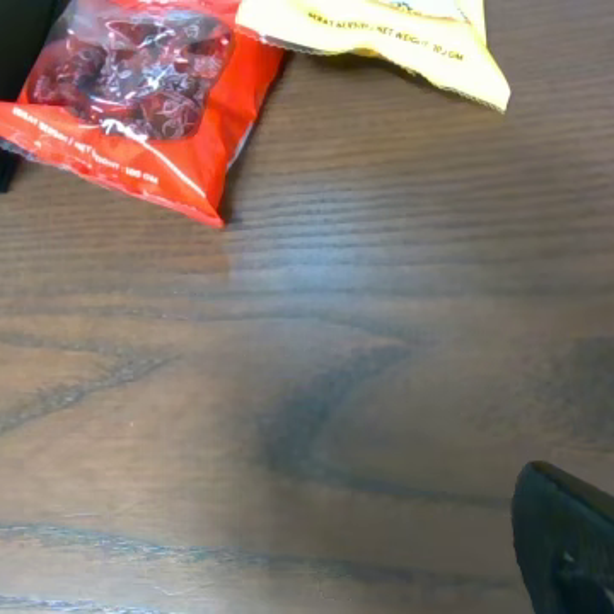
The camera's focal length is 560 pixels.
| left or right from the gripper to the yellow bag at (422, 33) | right |
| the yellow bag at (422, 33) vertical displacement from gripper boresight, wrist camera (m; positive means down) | -0.078 |
